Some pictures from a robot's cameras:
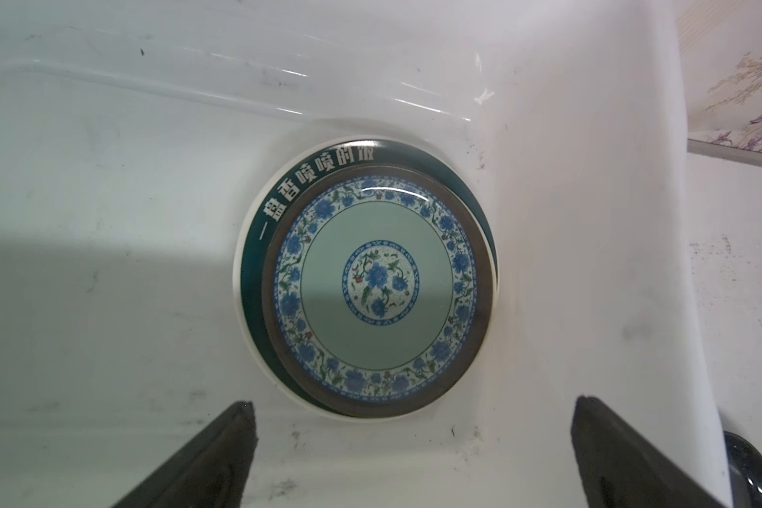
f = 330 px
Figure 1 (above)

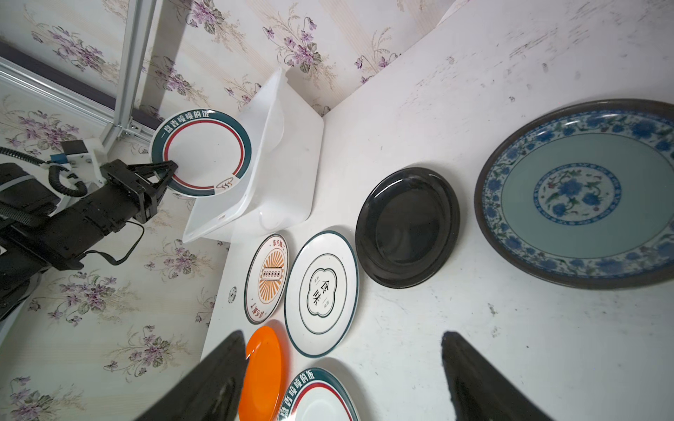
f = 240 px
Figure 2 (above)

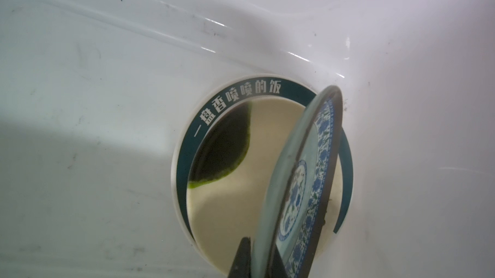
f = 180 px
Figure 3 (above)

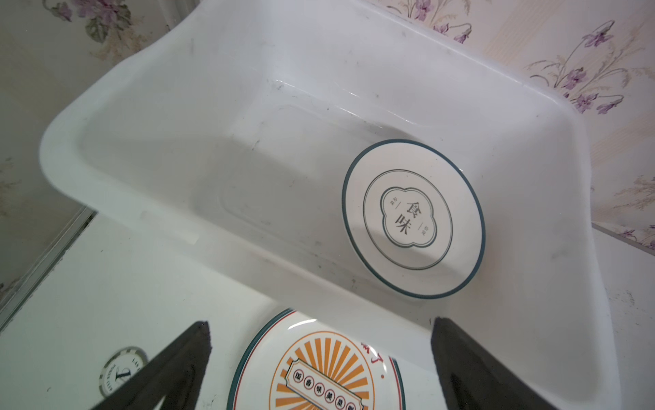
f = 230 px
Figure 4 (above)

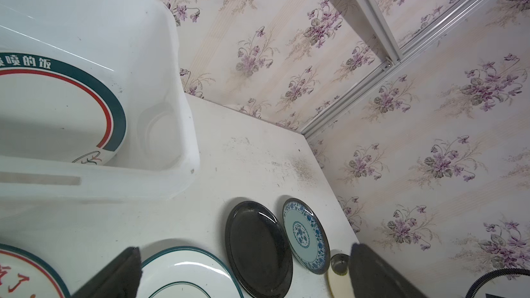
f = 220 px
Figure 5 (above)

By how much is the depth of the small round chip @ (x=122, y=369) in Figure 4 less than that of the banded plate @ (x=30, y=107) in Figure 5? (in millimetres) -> 37
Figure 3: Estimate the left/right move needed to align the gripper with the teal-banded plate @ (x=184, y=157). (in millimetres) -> 60 to the left
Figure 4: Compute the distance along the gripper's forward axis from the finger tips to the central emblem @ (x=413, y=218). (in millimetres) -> 176
